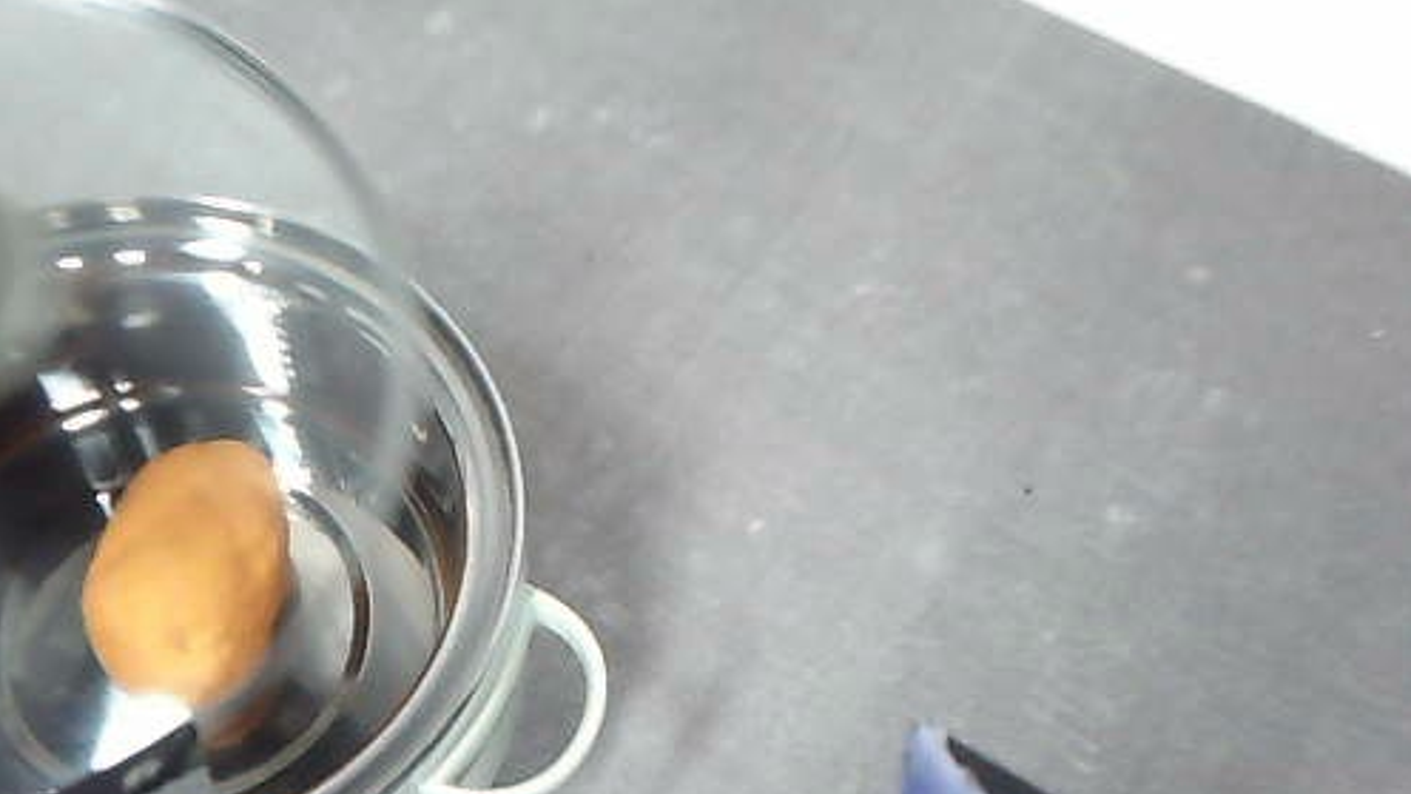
Input: Suppose a robot drags the orange-brown potato a little to the right. Relative to the image, is that toward the centre or away from the centre?
Output: toward the centre
Input: Which side of the image has the orange-brown potato in it, right or left?
Output: left
